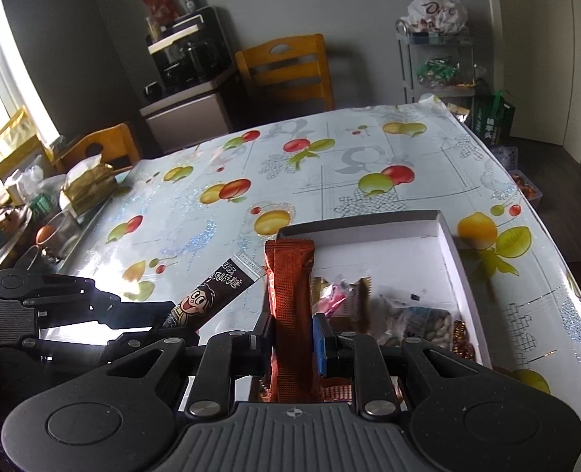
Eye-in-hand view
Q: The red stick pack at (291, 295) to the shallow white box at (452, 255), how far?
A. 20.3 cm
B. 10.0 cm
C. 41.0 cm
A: A.
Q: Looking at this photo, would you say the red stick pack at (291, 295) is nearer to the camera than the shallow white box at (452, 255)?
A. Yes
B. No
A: A.
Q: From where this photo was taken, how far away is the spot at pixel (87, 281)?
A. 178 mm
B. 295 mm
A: A.
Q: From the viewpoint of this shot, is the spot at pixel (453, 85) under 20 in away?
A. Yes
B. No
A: B.
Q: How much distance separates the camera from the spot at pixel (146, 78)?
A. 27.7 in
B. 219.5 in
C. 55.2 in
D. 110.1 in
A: C.
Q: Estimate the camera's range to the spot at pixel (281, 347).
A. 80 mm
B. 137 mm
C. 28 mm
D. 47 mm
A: B.
